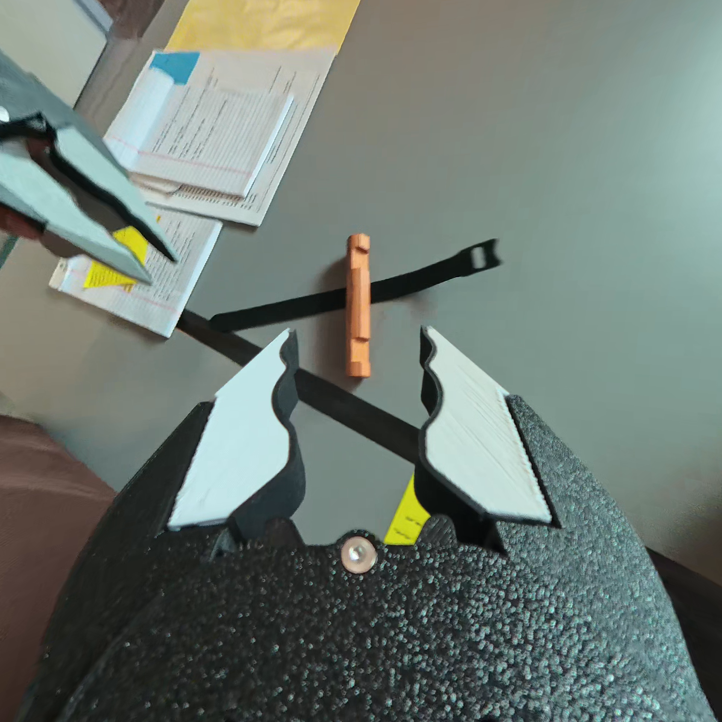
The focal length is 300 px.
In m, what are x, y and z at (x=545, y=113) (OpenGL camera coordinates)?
(0.153, 0.206, -0.252)

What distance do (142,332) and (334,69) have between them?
344 millimetres

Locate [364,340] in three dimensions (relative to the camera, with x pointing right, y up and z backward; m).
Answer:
(0.003, 0.016, -0.239)

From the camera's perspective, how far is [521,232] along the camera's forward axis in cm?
23.6

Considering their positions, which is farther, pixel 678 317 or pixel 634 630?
pixel 678 317

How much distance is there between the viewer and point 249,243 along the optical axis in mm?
303

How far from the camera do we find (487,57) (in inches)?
10.92

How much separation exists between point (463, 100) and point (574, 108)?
9.1 centimetres

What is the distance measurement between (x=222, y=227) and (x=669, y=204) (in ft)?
1.240

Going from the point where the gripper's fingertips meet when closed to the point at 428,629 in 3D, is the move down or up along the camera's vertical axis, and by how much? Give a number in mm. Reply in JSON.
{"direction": "down", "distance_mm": 52}

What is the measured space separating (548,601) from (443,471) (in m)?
0.028

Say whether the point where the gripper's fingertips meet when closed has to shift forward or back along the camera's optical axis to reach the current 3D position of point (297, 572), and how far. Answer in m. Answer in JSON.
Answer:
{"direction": "back", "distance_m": 0.104}

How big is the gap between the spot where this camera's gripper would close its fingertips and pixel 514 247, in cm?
16.3

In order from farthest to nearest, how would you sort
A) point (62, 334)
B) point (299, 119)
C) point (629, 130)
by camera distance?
1. point (62, 334)
2. point (299, 119)
3. point (629, 130)

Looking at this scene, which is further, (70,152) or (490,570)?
(70,152)

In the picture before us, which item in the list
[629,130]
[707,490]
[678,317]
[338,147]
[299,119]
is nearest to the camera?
[707,490]

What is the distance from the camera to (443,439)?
7.8 cm

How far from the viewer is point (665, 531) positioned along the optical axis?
17.9 centimetres

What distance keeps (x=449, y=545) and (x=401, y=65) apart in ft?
1.339

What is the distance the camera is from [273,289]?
0.284 metres

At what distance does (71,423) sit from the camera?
31.2 centimetres

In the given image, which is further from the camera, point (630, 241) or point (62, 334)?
point (62, 334)

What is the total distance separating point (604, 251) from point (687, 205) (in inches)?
2.37

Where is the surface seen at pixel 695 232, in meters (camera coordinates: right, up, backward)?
(0.227, 0.087, -0.206)

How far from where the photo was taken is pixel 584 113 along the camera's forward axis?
0.798ft

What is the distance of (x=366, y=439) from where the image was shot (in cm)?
23.4

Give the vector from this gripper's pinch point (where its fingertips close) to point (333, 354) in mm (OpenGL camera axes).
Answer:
(-23, -8, -103)
